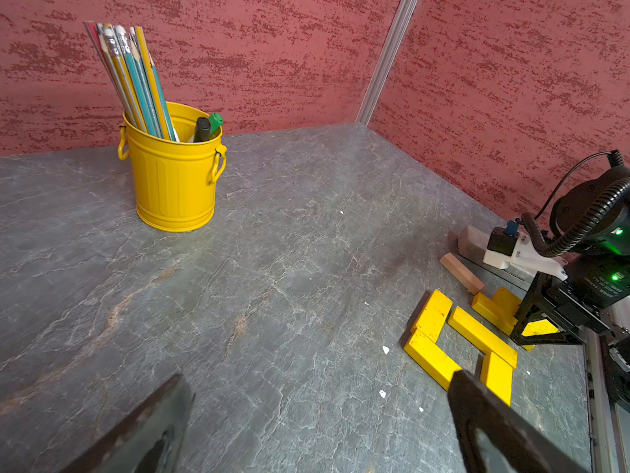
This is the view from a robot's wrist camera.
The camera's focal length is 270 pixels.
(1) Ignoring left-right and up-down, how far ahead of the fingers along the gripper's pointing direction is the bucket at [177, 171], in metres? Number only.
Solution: 0.221
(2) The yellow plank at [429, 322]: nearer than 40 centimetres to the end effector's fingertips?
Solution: yes
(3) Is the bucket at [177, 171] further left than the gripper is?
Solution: yes
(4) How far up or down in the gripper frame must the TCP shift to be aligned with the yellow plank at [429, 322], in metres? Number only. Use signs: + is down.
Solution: 0.170
